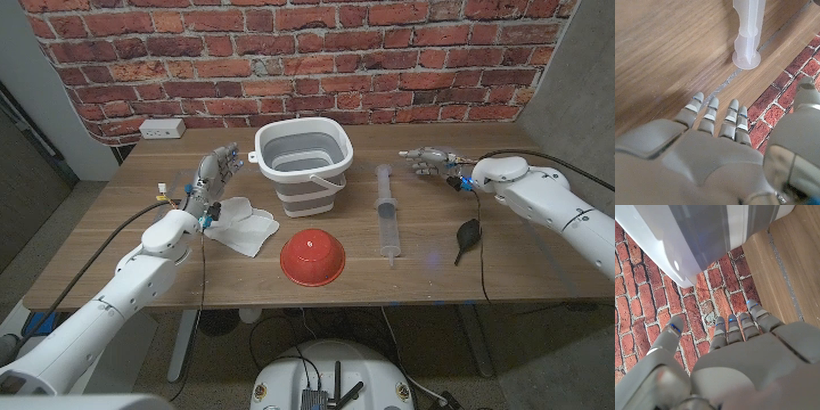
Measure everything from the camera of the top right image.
**closer one? point column 778, row 61 / point column 658, row 30**
Point column 658, row 30.

**Work out how far point column 658, row 30 is from point column 616, row 131.**
128 millimetres.

**From the camera's point of view, is point column 642, row 16 more than 73 millimetres away? Return a boolean.**
True

**How distant is point column 778, row 61 from point column 642, row 16?**
420 millimetres.

